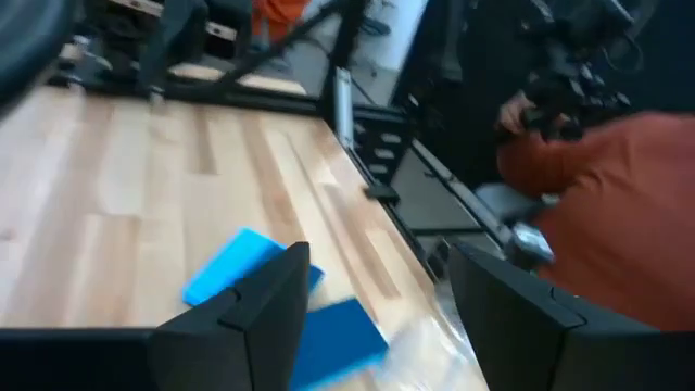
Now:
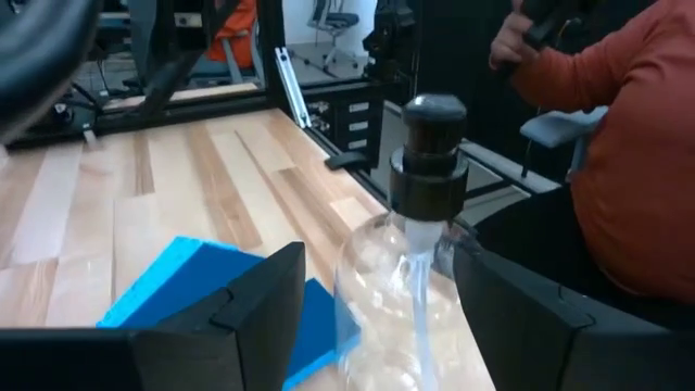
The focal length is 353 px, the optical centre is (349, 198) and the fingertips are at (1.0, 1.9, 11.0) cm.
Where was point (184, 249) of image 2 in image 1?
[251, 242]
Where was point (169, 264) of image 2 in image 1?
[241, 254]
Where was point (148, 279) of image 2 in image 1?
[222, 262]
